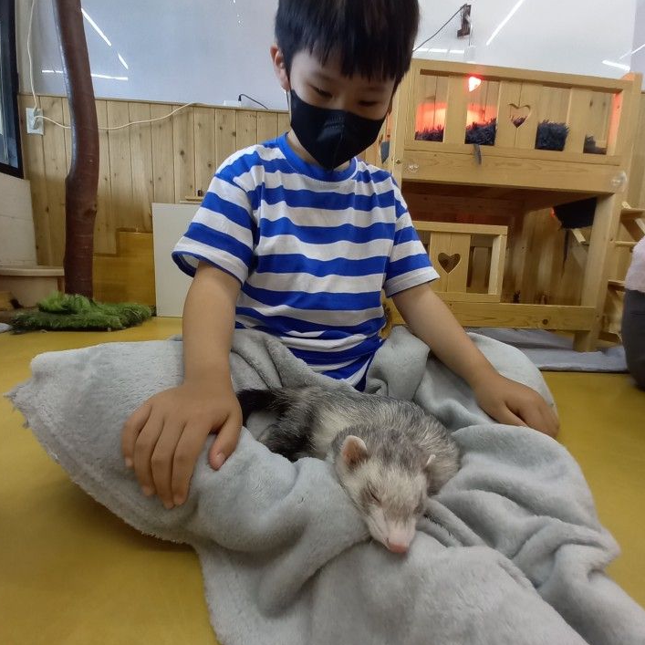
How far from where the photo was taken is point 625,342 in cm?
109

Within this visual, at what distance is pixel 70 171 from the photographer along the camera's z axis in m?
1.92

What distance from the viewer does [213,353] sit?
506 millimetres

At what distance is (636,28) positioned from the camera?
2.16m

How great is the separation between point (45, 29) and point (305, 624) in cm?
311

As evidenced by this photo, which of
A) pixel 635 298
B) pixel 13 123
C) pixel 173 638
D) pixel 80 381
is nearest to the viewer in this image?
pixel 173 638

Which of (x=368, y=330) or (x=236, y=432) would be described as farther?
(x=368, y=330)

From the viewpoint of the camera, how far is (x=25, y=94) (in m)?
2.34

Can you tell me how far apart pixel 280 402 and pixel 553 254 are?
1942 millimetres

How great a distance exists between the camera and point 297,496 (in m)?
0.38

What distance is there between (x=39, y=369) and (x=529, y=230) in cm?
213

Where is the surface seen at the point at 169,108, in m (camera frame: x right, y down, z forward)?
(-0.85, -1.19, 2.38)

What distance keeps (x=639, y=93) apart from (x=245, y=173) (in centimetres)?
142

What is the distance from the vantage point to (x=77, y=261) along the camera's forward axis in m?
1.94

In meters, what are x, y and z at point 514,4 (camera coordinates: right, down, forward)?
(0.98, -1.63, 2.17)

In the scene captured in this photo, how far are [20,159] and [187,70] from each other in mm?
1050

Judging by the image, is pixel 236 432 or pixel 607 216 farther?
pixel 607 216

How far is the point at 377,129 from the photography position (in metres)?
0.63

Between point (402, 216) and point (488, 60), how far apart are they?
207 cm

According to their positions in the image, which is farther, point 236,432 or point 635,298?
point 635,298

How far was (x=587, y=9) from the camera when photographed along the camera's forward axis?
216cm

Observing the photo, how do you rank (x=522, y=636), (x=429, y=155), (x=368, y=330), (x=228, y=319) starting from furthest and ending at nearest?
(x=429, y=155) → (x=368, y=330) → (x=228, y=319) → (x=522, y=636)

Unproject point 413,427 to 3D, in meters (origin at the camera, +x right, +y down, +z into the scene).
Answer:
(0.12, 0.13, 0.55)
